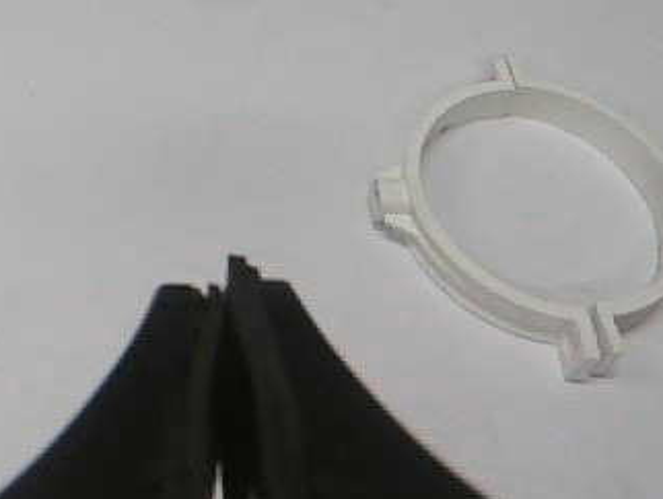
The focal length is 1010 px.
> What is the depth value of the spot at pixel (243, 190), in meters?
0.429 m.
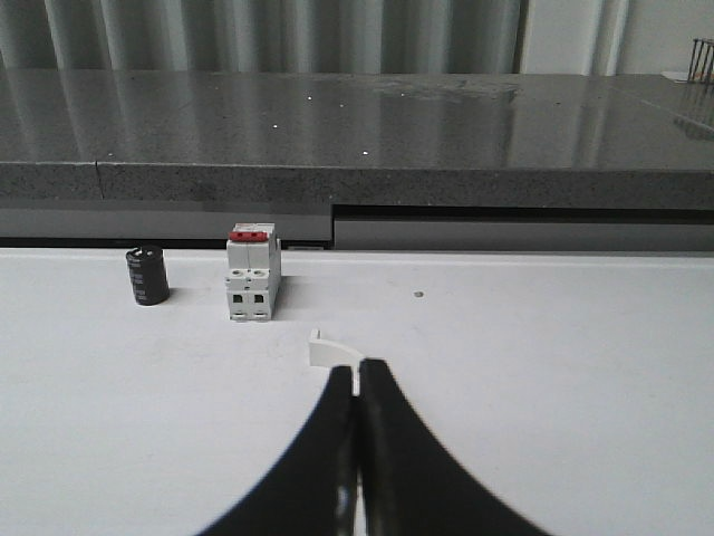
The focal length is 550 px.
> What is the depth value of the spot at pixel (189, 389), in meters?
0.393 m.
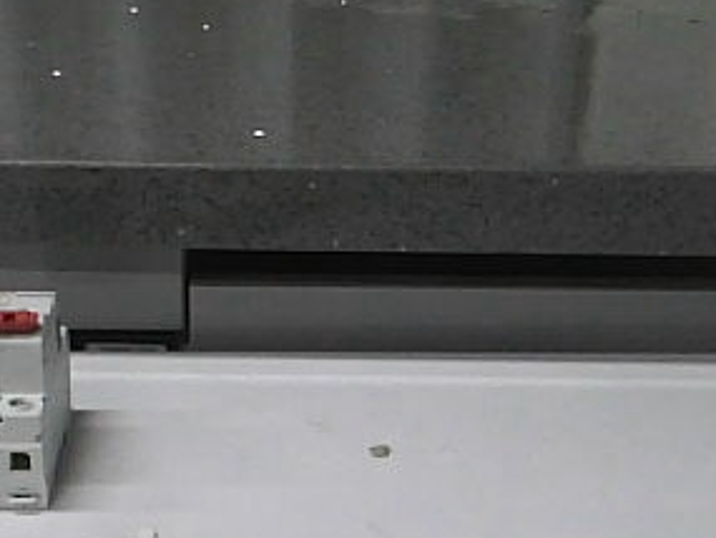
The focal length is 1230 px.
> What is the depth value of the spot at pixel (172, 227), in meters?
0.548 m.
